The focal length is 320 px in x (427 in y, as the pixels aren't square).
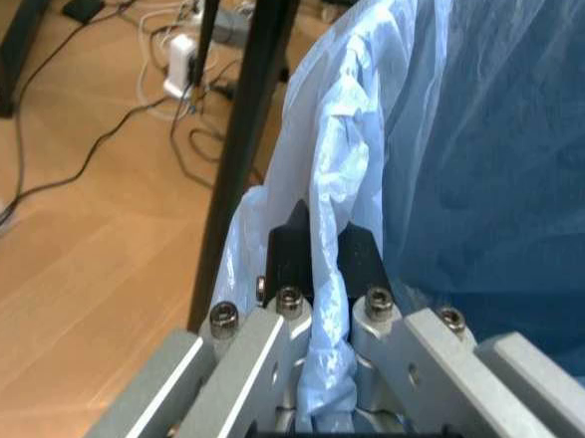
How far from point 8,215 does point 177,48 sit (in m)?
0.630

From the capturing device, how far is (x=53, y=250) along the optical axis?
0.795 meters

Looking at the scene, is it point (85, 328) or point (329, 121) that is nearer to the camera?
point (329, 121)

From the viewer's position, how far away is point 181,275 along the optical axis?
0.875m

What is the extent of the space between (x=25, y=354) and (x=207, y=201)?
52.6 centimetres

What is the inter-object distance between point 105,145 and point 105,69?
1.019 feet

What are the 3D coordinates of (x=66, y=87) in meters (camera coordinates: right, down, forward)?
(-0.767, -0.336, 1.074)

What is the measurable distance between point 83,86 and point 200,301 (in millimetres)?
905

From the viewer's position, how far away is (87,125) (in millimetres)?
1021

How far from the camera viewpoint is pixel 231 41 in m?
1.492

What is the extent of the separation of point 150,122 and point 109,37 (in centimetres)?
40.6

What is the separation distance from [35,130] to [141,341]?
0.621m

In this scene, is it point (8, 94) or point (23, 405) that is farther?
point (8, 94)

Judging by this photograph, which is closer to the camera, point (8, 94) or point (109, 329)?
point (109, 329)

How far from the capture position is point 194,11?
4.989ft

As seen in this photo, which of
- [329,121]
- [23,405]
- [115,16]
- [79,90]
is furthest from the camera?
[115,16]

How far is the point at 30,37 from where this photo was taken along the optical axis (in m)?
1.082

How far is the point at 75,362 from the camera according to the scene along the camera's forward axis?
69.2cm

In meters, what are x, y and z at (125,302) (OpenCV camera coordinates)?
(-0.414, 0.155, 0.789)

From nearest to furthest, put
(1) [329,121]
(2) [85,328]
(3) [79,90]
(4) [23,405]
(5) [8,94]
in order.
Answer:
(1) [329,121]
(4) [23,405]
(2) [85,328]
(5) [8,94]
(3) [79,90]

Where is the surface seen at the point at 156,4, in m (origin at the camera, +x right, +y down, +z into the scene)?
(-0.631, -0.751, 1.484)

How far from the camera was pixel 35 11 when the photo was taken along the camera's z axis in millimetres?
1118

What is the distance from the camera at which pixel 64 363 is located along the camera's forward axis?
0.684 metres
